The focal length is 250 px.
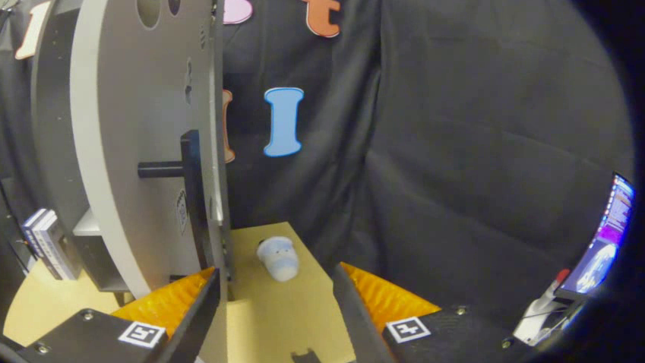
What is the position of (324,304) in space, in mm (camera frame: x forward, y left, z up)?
(625, -22, -398)

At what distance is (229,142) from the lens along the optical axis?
3.316 feet

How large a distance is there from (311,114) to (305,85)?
0.16 m

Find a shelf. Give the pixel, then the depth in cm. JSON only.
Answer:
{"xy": [89, 225], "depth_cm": 33.6}

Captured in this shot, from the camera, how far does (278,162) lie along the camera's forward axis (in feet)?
3.80

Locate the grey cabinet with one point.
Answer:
[51, 118]

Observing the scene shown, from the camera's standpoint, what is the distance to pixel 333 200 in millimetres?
1330

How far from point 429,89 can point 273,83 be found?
2.125 ft

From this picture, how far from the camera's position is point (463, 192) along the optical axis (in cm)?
80.5

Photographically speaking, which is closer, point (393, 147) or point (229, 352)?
point (229, 352)

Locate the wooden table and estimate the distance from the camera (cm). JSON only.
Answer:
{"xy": [271, 338], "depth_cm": 47.7}

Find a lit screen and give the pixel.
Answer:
[605,240]

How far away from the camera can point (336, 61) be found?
104.7cm

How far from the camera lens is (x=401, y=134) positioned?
103.7cm

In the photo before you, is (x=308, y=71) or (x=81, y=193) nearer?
(x=81, y=193)

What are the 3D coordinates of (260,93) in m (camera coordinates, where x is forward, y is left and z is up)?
(0.961, 0.247, 0.428)

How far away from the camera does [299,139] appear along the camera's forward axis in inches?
45.63

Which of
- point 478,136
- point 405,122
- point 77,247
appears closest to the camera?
point 77,247

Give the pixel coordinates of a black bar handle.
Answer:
[177, 168]

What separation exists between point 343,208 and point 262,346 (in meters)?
1.01

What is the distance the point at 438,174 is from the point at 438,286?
53.5cm

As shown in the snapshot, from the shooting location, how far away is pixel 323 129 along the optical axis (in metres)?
1.15
